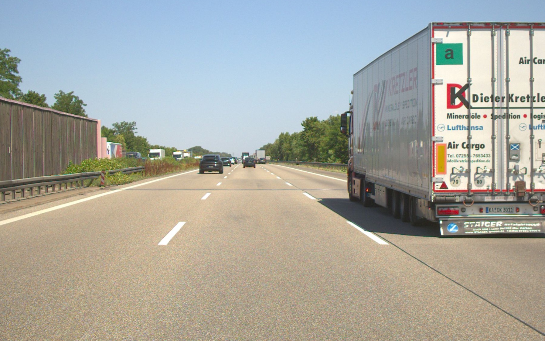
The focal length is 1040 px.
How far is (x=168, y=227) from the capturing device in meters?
21.7

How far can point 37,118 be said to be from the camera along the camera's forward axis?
3991 cm

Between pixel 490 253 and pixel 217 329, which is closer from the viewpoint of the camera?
pixel 217 329

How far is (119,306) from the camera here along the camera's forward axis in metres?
10.6

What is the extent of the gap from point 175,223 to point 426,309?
512 inches

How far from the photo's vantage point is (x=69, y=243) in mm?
17720

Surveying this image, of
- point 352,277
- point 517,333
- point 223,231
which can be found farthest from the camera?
point 223,231

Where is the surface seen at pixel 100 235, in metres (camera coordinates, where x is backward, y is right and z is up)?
(-19.55, -3.23, -1.20)

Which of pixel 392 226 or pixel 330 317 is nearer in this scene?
pixel 330 317

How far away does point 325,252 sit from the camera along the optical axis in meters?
16.3

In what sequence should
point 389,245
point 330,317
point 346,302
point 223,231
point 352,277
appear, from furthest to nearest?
point 223,231 > point 389,245 > point 352,277 > point 346,302 > point 330,317

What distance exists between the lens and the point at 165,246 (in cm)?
1733

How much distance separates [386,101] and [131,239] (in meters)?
10.2

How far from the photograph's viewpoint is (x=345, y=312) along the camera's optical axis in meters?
10.3

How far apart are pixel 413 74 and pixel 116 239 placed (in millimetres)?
7567

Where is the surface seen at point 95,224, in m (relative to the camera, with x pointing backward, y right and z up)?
(-22.52, -3.84, -1.16)

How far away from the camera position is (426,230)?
2111 centimetres

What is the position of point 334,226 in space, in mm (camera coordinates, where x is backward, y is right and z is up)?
(-21974, 1305, -1171)

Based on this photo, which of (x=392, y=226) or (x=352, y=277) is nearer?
(x=352, y=277)

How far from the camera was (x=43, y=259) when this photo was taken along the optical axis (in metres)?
15.2

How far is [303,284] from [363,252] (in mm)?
4111

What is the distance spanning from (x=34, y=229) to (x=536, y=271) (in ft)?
36.0

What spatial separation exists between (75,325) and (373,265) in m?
6.10
